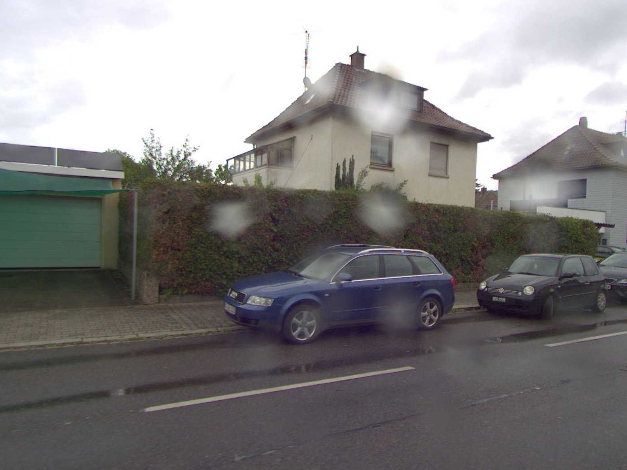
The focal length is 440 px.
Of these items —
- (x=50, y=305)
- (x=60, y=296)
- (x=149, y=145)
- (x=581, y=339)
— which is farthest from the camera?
(x=149, y=145)

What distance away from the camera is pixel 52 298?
9013mm

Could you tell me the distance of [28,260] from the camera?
12643 millimetres

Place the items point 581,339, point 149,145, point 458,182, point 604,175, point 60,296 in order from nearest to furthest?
point 581,339 < point 60,296 < point 149,145 < point 458,182 < point 604,175

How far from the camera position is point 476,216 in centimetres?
1402

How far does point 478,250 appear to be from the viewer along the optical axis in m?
14.4

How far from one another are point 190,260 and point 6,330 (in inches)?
136

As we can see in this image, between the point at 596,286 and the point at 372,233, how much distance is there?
5.71 meters

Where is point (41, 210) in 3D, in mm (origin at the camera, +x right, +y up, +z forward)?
(-7855, 671, 12763)

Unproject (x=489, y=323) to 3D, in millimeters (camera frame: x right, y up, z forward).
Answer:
(3717, -1805, 9232)

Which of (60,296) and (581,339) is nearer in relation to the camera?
(581,339)

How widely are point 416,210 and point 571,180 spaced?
24.9 meters

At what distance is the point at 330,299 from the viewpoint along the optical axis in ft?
22.8

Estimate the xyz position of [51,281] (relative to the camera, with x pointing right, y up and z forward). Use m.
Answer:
(-6.31, -1.08, 10.60)

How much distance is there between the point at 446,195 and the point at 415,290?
49.1 feet

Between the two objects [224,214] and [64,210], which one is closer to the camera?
[224,214]

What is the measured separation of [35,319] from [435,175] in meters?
18.0

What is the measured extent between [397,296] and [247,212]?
3.91 m

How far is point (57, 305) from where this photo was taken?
27.7 feet

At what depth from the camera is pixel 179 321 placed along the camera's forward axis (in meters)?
7.65

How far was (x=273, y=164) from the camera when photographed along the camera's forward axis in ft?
67.5

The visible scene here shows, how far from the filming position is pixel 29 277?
36.3 ft

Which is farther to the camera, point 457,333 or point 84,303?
point 84,303
